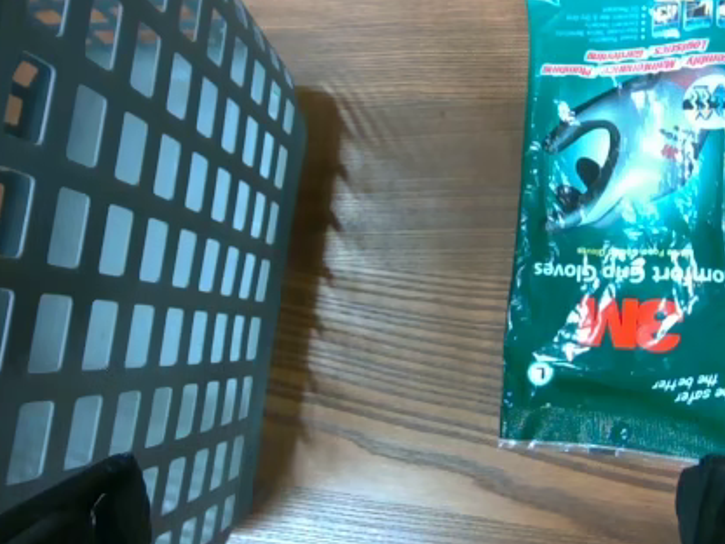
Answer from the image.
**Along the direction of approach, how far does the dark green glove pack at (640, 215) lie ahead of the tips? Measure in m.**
roughly 0.251 metres

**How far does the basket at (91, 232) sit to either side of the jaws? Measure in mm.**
118 millimetres to the left

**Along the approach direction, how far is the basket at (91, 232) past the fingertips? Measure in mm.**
roughly 118 millimetres

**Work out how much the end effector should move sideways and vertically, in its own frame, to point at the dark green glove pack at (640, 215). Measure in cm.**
13.1 centimetres to the right; 3.8 centimetres down

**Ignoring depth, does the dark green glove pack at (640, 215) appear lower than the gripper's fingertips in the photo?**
no

